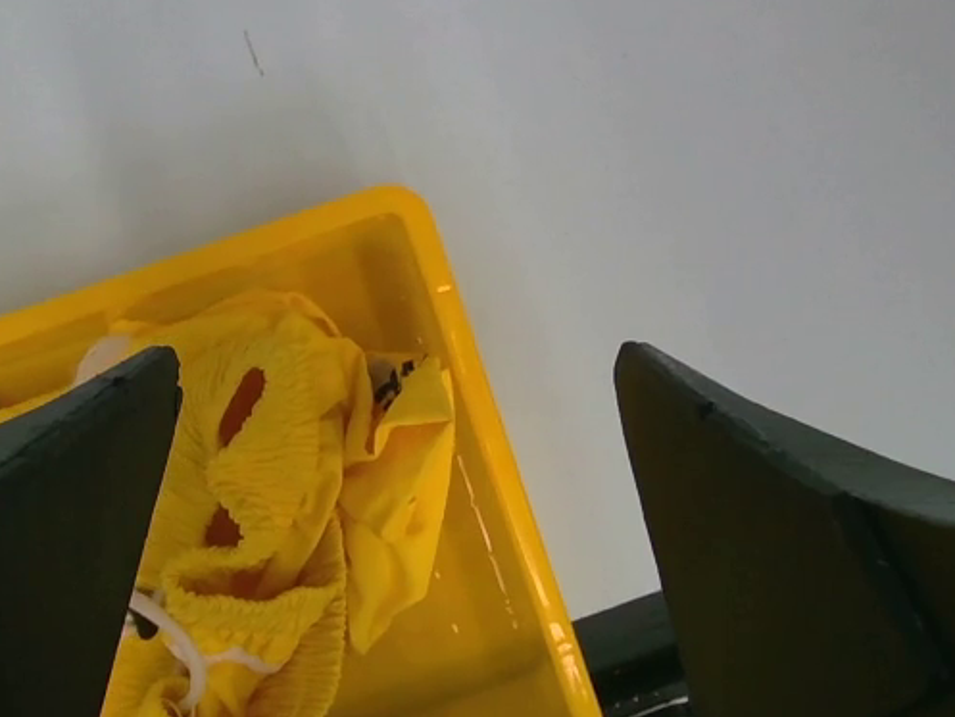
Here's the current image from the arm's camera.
**Could you tell me how far to the left or right the pale drawstring at (181, 646) is from the fingers? I need it in m. Answer in a sentence.**
The side offset from the fingertips to the pale drawstring at (181, 646) works out to 0.085 m to the left.

